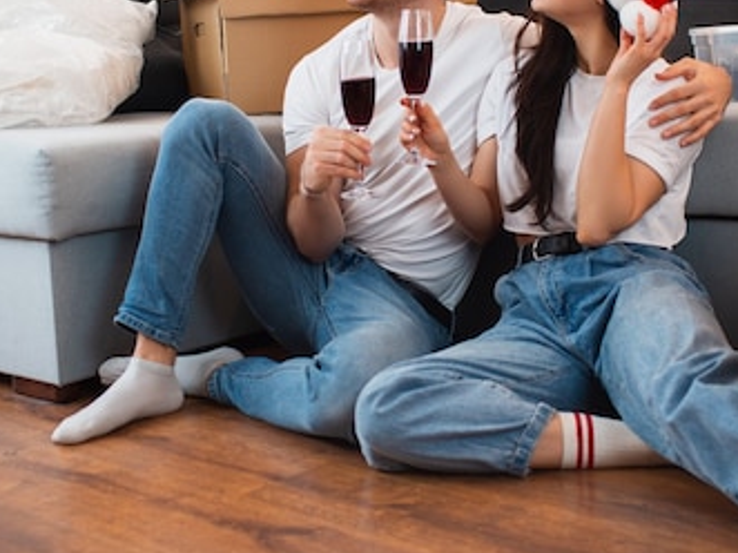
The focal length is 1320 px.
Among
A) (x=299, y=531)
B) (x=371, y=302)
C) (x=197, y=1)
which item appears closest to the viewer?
(x=299, y=531)

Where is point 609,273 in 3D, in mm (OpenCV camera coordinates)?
(330, -4, 1796)

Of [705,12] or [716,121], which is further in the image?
[705,12]

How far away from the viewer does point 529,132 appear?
1871 mm

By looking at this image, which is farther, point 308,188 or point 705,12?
point 705,12

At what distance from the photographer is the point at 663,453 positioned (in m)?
1.66

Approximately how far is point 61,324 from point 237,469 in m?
0.52

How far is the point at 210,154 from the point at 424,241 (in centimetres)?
36

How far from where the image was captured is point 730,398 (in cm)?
152

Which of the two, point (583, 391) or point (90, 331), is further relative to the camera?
point (90, 331)

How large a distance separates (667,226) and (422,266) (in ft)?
1.34

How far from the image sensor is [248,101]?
2.58 meters

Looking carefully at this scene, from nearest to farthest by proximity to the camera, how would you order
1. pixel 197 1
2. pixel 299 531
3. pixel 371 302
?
1. pixel 299 531
2. pixel 371 302
3. pixel 197 1

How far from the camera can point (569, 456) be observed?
1770 millimetres

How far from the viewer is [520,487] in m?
1.74

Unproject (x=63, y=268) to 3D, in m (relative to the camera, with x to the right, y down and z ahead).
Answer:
(-0.51, -0.01, 2.24)

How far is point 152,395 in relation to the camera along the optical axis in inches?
82.8

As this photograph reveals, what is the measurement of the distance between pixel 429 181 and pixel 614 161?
0.40m

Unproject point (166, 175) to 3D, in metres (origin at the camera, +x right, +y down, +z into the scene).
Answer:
(-0.31, -0.16, 2.06)

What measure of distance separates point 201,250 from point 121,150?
319mm

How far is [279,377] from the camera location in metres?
2.04

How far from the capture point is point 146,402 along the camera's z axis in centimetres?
210

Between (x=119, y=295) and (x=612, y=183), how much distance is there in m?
0.98
